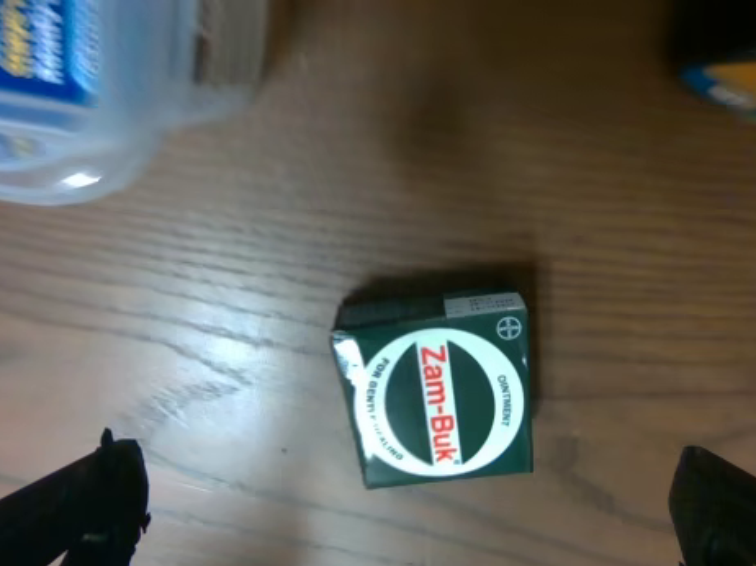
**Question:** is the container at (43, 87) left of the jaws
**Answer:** Yes

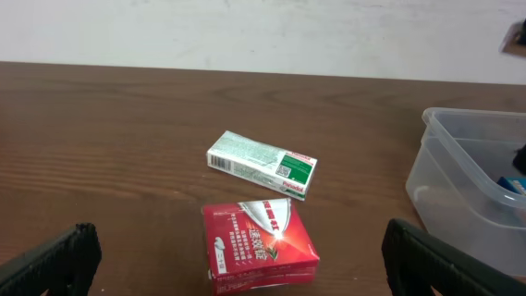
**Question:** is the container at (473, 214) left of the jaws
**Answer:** No

